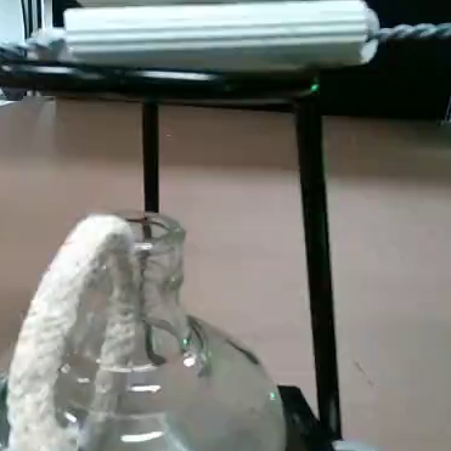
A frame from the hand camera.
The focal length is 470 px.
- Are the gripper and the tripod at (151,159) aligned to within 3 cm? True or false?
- false
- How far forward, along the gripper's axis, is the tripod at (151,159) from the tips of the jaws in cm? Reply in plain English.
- The tripod at (151,159) is 5.6 cm ahead.
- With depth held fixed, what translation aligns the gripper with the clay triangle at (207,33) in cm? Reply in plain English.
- 1.7 cm to the right and 9.8 cm up, roughly.
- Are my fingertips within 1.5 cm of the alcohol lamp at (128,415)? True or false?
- false
